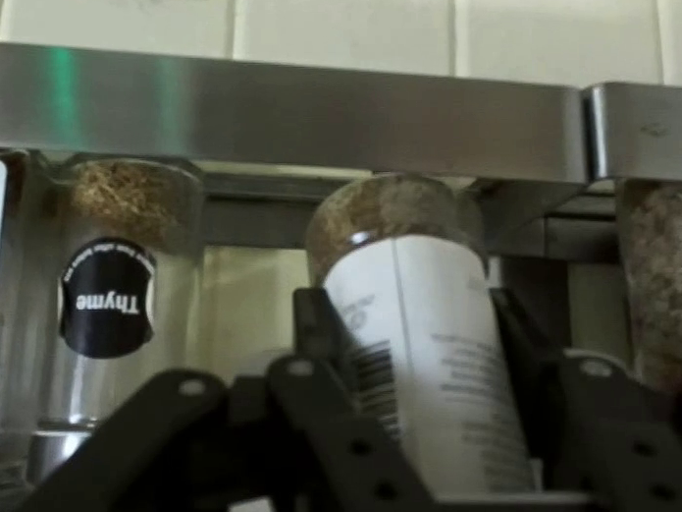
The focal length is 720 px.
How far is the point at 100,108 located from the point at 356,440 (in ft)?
0.321

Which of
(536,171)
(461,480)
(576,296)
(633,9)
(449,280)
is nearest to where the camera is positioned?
(461,480)

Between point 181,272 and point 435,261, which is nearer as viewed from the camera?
point 435,261

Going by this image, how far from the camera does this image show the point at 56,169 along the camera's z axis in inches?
7.59

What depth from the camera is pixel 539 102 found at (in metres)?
0.177

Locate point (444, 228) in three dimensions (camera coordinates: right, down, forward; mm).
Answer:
(22, -6, 158)

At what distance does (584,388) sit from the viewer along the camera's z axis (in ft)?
0.406

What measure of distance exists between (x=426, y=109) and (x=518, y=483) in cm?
8.4

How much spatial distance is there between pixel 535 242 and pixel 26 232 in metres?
0.168

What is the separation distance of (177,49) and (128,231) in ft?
0.311

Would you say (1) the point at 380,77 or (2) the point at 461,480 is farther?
(1) the point at 380,77

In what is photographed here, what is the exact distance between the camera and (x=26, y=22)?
245 mm

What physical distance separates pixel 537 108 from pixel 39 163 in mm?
128

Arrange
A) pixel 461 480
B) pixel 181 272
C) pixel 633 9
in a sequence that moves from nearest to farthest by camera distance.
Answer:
pixel 461 480 → pixel 181 272 → pixel 633 9

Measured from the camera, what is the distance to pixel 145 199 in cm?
19.0

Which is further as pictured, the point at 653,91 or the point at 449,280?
the point at 653,91

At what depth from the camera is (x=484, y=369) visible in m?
0.143

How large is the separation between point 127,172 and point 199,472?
100 mm

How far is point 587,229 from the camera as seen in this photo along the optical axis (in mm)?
264

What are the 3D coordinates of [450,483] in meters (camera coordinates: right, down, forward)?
(0.019, 0.040, 0.128)

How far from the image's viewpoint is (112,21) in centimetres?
25.1

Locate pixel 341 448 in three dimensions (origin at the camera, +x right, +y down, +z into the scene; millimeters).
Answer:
(0, 26, 96)

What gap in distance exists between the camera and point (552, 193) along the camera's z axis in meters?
0.184
